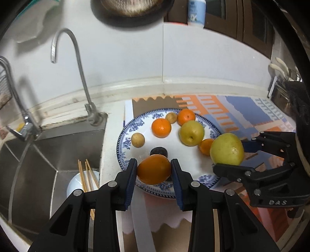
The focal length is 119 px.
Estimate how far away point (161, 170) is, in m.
0.103
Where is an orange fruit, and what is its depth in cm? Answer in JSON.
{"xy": [154, 170], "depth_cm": 10.2}
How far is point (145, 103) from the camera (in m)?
0.339
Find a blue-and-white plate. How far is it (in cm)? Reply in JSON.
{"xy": [124, 143], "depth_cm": 22.4}
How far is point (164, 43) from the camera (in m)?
0.284
